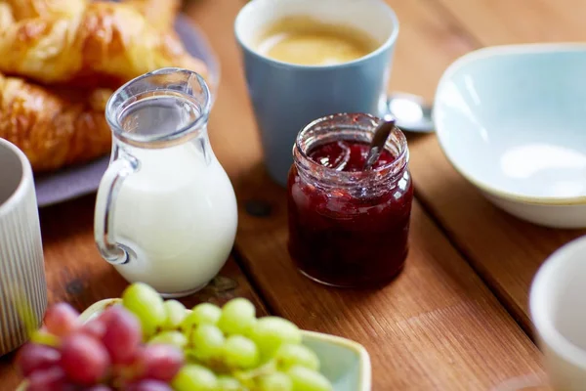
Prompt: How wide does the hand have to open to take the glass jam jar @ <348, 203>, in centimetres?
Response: 6.3 centimetres

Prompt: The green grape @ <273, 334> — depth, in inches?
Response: 20.7 inches

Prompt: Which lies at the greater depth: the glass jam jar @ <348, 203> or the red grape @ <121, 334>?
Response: The glass jam jar

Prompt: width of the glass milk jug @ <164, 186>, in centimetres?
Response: 6.6 centimetres

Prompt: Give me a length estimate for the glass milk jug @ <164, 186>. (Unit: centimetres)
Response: 11.1 centimetres

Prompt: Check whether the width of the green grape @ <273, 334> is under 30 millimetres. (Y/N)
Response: Y

